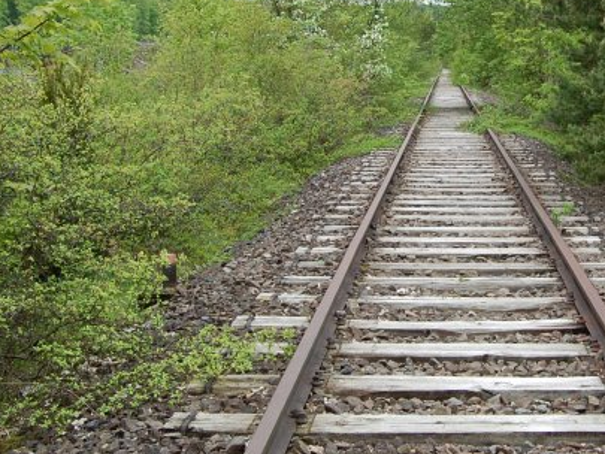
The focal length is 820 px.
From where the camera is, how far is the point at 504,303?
19.5ft

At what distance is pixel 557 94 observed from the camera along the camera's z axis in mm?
10803

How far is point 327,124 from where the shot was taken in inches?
619

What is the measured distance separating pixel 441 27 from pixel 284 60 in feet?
46.9

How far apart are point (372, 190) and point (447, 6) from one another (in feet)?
57.3

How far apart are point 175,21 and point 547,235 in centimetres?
928

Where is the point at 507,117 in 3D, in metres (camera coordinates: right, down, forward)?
(5.15, -2.76, 19.99)

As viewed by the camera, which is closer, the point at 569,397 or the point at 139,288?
the point at 569,397

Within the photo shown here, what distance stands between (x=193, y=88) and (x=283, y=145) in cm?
171

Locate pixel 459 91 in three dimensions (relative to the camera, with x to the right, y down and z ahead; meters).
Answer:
(7.10, -6.12, 36.19)

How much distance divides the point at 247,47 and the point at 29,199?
11.4m

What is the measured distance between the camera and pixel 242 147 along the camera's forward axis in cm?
1164

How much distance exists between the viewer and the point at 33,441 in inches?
179

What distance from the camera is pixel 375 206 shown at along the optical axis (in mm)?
8910

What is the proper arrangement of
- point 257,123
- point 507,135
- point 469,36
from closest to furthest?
point 257,123 < point 507,135 < point 469,36

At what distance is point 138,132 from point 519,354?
168 inches

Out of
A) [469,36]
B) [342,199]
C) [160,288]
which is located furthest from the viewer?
[469,36]

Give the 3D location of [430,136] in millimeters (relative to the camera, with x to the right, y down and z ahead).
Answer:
(2810, -1971, 17579)

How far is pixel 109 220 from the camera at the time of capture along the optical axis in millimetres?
6066

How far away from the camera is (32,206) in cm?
510

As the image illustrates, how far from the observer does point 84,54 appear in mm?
10493

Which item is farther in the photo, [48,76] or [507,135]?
[507,135]

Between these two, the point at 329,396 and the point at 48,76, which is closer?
the point at 329,396
